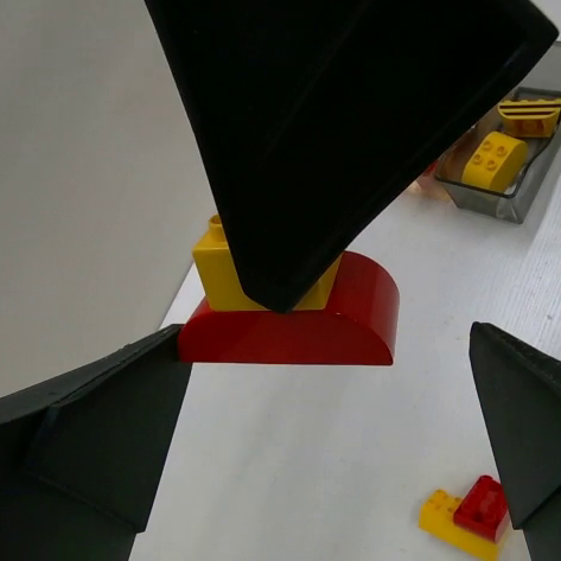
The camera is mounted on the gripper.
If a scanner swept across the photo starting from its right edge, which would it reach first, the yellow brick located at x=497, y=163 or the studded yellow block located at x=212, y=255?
the yellow brick

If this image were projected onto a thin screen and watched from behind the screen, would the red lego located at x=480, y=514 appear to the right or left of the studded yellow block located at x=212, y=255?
left

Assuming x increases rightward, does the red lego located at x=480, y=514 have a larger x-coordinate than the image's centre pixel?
yes

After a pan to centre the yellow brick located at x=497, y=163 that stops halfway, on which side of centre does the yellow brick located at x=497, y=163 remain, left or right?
right

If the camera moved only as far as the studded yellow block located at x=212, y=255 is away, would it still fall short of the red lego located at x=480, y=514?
yes

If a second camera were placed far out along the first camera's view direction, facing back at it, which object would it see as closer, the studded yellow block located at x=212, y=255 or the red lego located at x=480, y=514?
the red lego

